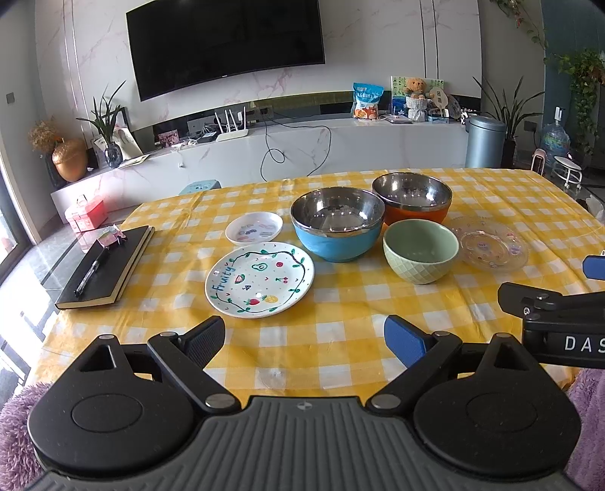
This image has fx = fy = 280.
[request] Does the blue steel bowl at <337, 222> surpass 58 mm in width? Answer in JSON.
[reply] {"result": true}
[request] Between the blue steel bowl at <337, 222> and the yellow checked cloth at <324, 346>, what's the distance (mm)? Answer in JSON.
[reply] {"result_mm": 182}
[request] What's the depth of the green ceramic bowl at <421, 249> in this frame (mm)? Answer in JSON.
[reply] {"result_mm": 357}
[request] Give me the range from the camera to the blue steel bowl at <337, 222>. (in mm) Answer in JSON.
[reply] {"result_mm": 394}
